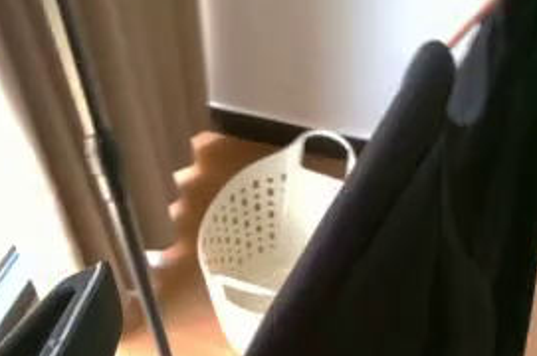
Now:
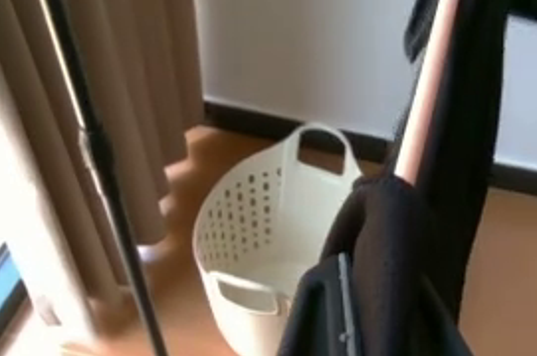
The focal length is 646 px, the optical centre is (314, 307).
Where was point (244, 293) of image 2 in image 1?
[248, 297]
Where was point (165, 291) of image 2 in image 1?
[172, 295]
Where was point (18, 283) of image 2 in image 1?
[27, 284]
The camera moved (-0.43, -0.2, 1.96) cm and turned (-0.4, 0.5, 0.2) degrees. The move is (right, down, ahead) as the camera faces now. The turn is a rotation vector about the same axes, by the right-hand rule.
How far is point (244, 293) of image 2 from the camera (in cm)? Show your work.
In image 1: (248, 297)
Lens distortion: small
Corrected for the turn = (248, 297) rotated by (0.4, -0.5, -0.2) degrees = (242, 293)
Shift in x = 242 - 244 = -2 px, too small to triangulate
Estimated depth ≈ 118.2 cm
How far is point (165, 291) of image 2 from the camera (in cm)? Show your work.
In image 1: (172, 295)
Lens distortion: small
Corrected for the turn = (172, 295) rotated by (0.4, -0.5, -0.2) degrees = (166, 291)
Shift in x = 166 - 165 = 1 px, too small to triangulate
Estimated depth ≈ 158.1 cm
